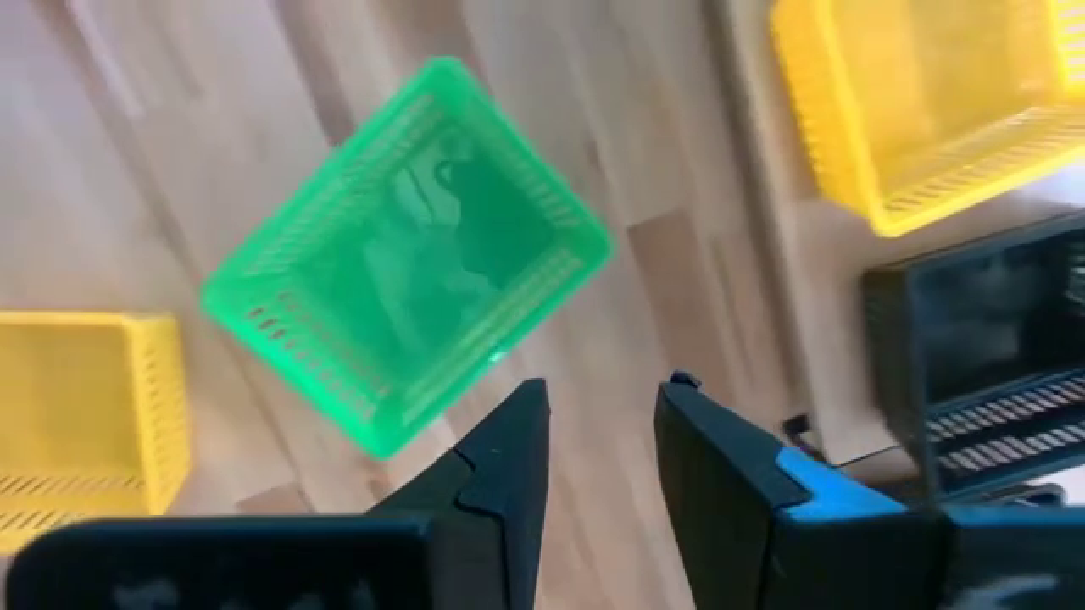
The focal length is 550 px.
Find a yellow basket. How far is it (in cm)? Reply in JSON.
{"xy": [936, 83], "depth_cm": 26.5}
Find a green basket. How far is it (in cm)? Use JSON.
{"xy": [434, 243], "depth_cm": 29.6}
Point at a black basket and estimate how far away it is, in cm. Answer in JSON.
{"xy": [973, 307], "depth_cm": 29.2}
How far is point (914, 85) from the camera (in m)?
0.265
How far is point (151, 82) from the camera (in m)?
0.267
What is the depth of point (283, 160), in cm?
28.1
